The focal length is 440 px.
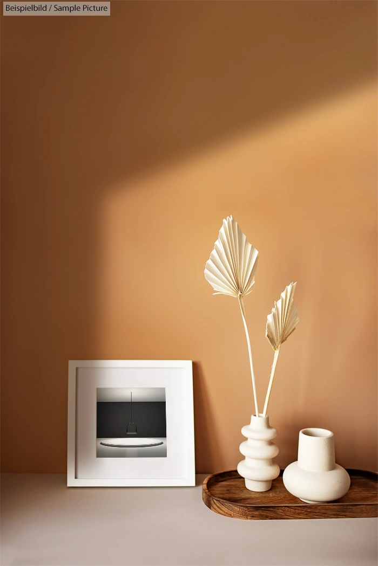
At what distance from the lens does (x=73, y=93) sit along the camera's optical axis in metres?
1.14

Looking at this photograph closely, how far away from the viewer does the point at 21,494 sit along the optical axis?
1.02 m

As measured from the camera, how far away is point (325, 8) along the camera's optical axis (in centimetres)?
113

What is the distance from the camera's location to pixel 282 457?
1.12 m

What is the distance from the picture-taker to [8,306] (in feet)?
3.74

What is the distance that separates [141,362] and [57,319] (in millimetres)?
246

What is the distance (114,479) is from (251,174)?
32.7 inches

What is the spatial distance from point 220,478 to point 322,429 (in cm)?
27

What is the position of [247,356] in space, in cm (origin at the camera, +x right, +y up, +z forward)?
(15, -19, 112)

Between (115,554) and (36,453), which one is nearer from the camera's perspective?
(115,554)

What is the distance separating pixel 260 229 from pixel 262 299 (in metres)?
0.18

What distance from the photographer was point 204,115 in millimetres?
1134

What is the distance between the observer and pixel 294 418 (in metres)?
1.12

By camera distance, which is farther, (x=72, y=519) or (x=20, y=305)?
(x=20, y=305)

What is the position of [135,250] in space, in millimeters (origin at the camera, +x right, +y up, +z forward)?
(-138, 83, 1135)

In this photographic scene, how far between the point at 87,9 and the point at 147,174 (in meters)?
0.45

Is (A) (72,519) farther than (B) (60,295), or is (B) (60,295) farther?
(B) (60,295)

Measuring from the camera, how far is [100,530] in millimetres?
866

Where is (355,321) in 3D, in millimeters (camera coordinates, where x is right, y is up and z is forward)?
(423, -97, 1122)

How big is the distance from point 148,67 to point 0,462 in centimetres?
109

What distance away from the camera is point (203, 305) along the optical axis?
1131 mm
